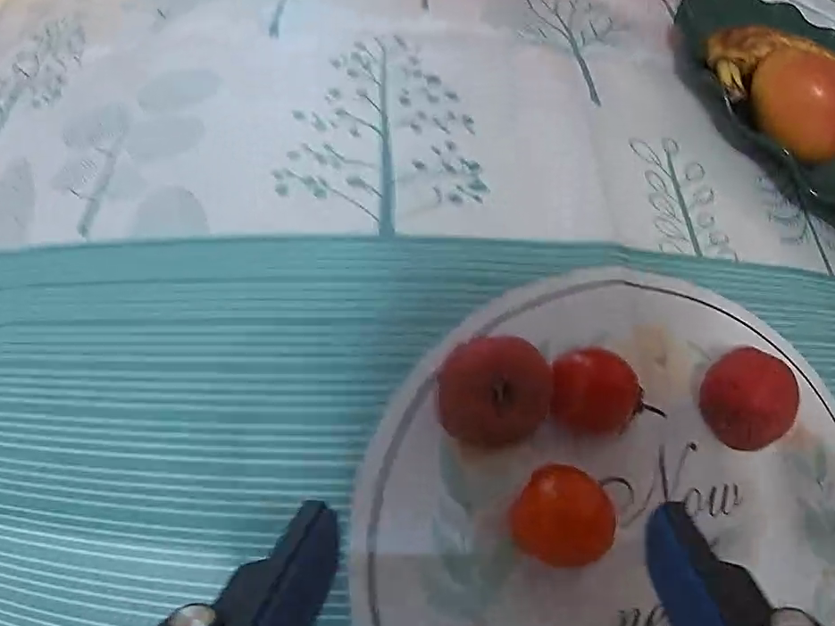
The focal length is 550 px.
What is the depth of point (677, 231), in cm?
21.4
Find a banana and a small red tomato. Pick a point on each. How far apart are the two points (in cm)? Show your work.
Banana: at (734, 50), depth ≈ 23.3 cm
Small red tomato: at (595, 384), depth ≈ 15.7 cm
Difference across the image ≈ 20.0 cm
Depth difference = 23.3 - 15.7 = 7.6 cm
Distance = sqrt(difference across the image^2 + depth difference^2) = sqrt(20.0^2 + 7.6^2) = 21.4 cm
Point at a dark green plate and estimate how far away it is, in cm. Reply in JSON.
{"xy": [713, 5], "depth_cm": 27.5}
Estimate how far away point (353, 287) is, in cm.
18.0
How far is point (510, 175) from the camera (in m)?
0.210
